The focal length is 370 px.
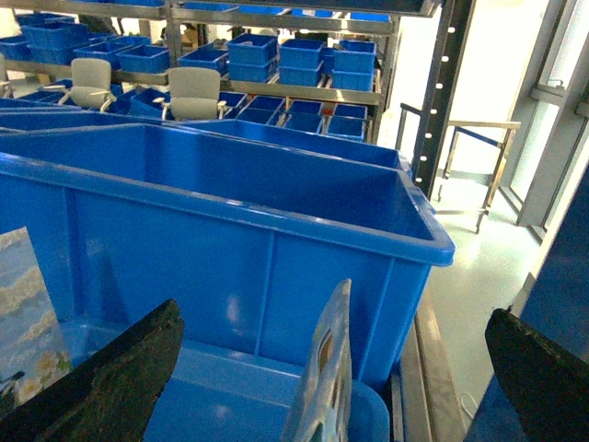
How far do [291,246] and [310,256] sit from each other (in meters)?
0.02

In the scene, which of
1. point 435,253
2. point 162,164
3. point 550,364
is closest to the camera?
point 550,364

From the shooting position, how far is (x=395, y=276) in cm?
30.1

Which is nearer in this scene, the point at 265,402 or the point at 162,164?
the point at 265,402

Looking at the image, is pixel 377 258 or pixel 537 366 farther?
pixel 377 258

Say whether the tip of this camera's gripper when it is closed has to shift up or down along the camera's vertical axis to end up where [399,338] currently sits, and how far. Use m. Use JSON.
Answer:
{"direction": "down", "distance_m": 0.074}

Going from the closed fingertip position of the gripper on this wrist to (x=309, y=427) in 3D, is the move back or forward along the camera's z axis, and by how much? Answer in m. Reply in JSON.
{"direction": "forward", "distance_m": 0.051}

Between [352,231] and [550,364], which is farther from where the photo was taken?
[352,231]

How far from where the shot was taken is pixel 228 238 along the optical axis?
1.024 ft

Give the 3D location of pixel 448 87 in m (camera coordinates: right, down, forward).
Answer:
(0.268, -0.260, 0.667)

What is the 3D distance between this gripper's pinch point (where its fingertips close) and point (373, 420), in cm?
24.1

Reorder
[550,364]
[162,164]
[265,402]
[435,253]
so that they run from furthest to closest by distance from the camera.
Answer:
1. [162,164]
2. [265,402]
3. [435,253]
4. [550,364]

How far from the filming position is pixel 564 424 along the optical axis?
74 millimetres

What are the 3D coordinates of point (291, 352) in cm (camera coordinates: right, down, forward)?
(-0.9, 11.4, 34.3)

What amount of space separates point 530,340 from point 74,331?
39.9 cm

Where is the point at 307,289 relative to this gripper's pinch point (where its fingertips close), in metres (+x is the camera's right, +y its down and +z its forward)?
(-0.003, 0.028, 0.216)

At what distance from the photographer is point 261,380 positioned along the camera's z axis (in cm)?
33.7

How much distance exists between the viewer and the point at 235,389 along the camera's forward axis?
34.0cm

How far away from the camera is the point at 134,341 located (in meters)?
0.08

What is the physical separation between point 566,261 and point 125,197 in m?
0.30

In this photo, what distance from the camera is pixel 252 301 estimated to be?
33.2 cm

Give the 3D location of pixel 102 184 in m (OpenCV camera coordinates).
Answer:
(-0.167, -0.038, 0.310)

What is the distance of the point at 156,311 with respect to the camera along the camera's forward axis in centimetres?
9.1

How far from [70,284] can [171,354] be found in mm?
330

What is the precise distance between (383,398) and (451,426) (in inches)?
2.41

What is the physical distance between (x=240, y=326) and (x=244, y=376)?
0.04m

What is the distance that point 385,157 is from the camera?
851mm
